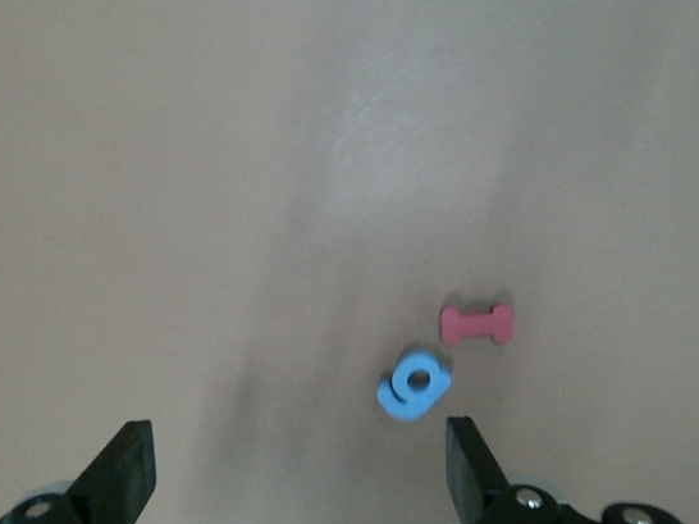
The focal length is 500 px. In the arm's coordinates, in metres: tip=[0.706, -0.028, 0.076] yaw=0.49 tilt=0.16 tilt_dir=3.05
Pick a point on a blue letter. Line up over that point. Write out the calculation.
Blue letter: pixel (414, 386)
Where the gripper would land: (332, 361)
Offset right in the image ~ 0.040 m
Offset up in the image ~ -0.011 m
Image right, in the arm's axes = (cos(yaw), sin(yaw)) = (cos(0.49), sin(0.49)) = (0.882, 0.471)
Image up, in the arm's axes = (-sin(yaw), cos(yaw)) = (-0.471, 0.882)
Move = offset right * image right + offset up * image up = 0.040 * (0.882, 0.471) + (-0.011) * (-0.471, 0.882) = (0.040, 0.009) m
New position = tip + move = (0.706, -0.028) + (0.040, 0.009) = (0.746, -0.019) m
Distance to move = sqrt(0.040**2 + 0.009**2) = 0.041 m
Lined up already (within 0.02 m)? 0.041 >= 0.02, so no
